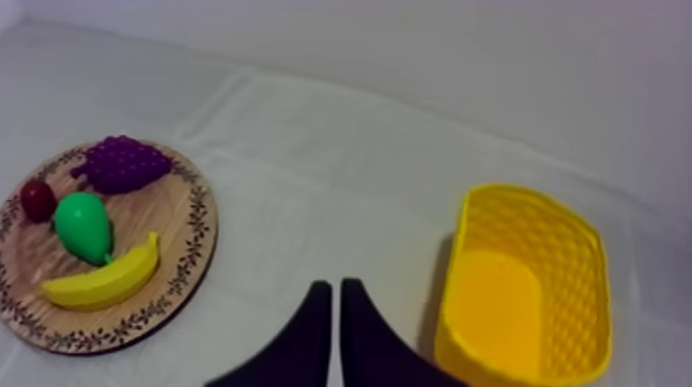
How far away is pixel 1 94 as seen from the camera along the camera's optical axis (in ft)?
1.783

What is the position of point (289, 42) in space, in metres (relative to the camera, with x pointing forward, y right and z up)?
(0.642, -0.093, 0.246)

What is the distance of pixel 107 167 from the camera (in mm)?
430

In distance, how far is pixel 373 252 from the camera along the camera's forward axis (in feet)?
1.519

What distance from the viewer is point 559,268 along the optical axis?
0.439 meters

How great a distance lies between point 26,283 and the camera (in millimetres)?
350

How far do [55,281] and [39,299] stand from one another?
0.039 m

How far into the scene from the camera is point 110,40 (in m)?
0.677

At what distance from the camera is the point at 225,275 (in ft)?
1.357

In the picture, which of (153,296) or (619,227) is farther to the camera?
(619,227)

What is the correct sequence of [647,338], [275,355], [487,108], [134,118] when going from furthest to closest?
1. [487,108]
2. [134,118]
3. [647,338]
4. [275,355]

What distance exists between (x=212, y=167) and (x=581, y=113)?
54.0cm

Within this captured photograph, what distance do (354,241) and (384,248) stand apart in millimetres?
35

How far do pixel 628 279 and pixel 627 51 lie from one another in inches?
13.02

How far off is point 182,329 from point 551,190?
1.743ft

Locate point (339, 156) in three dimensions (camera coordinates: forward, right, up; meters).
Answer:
(0.555, -0.009, 0.049)

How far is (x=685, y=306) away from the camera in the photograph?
470mm

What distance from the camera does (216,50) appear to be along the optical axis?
0.675 meters

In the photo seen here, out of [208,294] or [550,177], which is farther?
[550,177]

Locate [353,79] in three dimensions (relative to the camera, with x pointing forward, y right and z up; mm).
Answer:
(649, 12, 182)

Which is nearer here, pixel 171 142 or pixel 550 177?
pixel 171 142

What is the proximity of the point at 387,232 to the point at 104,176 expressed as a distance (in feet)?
1.132

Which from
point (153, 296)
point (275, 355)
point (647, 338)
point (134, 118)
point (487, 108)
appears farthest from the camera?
point (487, 108)
